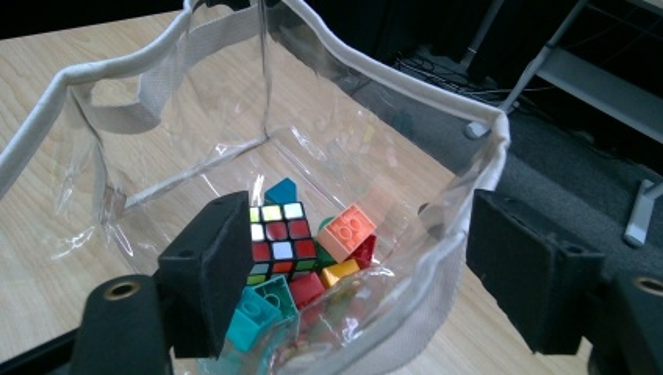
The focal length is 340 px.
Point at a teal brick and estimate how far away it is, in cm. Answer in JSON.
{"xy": [258, 307], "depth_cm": 24.1}
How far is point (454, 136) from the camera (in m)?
1.539
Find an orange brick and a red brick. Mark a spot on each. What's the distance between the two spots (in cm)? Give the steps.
Orange brick: at (355, 230), depth: about 30.8 cm
Red brick: at (308, 288), depth: about 27.9 cm
Offset in the image plane: about 6.0 cm
Depth offset = 30.8 - 27.9 = 2.9 cm
Total distance = sqrt(offset in the image plane^2 + depth offset^2) = sqrt(6.0^2 + 2.9^2) = 6.7 cm
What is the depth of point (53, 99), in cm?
14.1
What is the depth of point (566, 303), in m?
0.066
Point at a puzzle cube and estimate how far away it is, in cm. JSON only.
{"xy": [279, 238], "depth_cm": 27.3}
